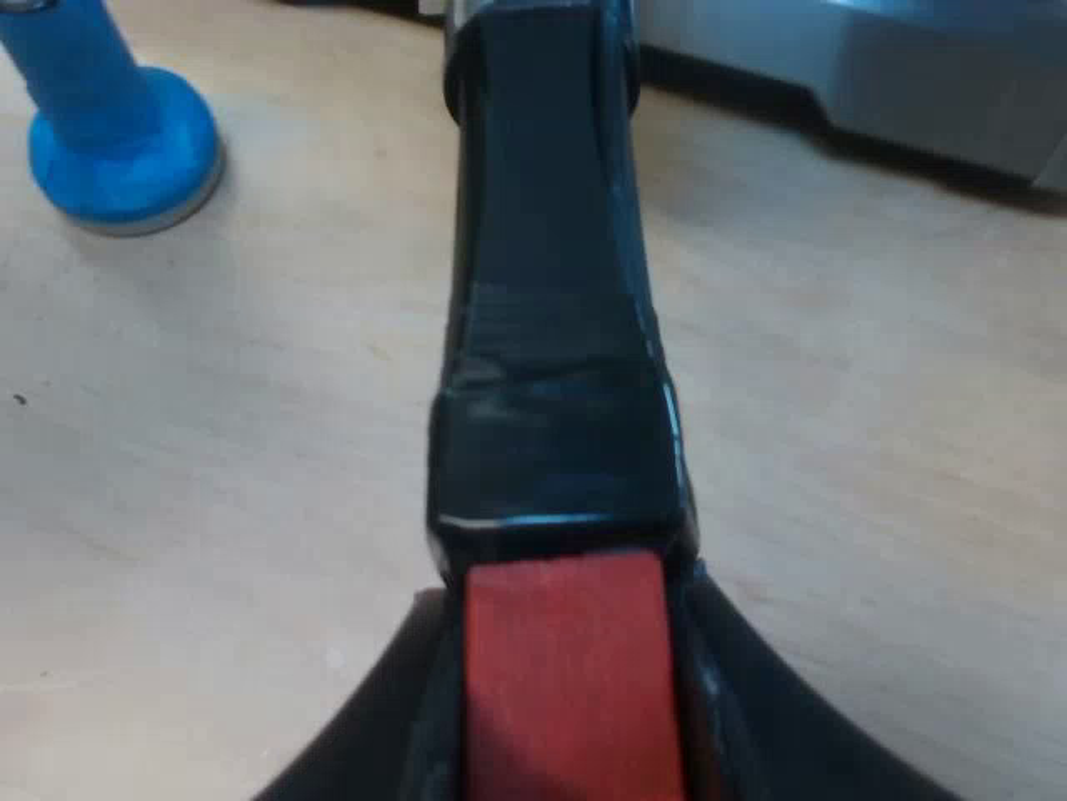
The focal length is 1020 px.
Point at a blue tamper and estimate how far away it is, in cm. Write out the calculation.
Location: (127, 159)
Edges: (30, 127), (192, 88)
Apparent span = √((192 - 30)² + (127 - 88)²) = 167 px
Physical span ≈ 4.3 cm
Depth = focal length × physical span / apparent span = 1020 × 4.3 / 167 = 26.3 cm
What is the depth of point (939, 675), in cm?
24.6
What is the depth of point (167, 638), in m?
0.244
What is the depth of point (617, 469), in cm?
9.8
